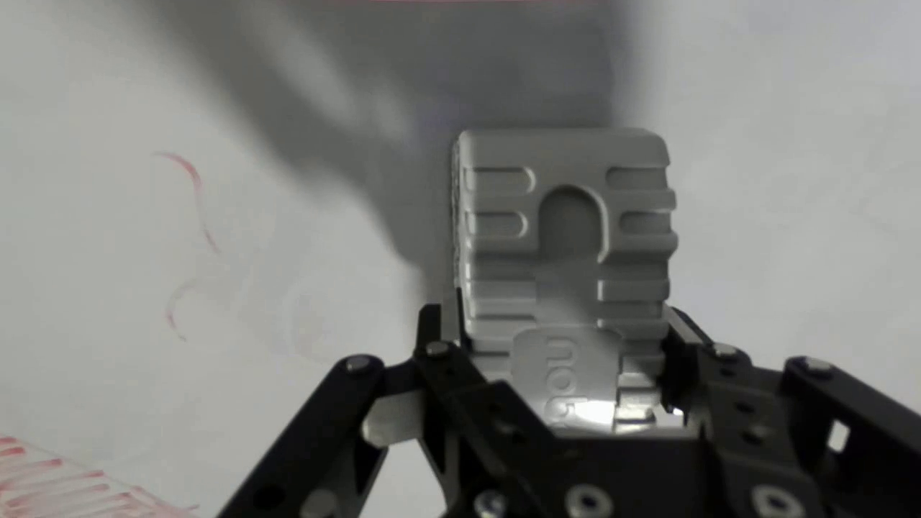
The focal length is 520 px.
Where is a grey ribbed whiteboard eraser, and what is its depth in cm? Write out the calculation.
Location: (561, 193)
Edges: (564, 129), (564, 427)
Size in the image = 427 - 129 = 298 px
Actual size ≈ 8.1 cm
Distance = focal length · actual size / size in the image = 520 · 8.1 / 298 = 14.1 cm
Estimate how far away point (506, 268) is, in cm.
13.6
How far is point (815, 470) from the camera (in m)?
0.120
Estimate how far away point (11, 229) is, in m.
0.173
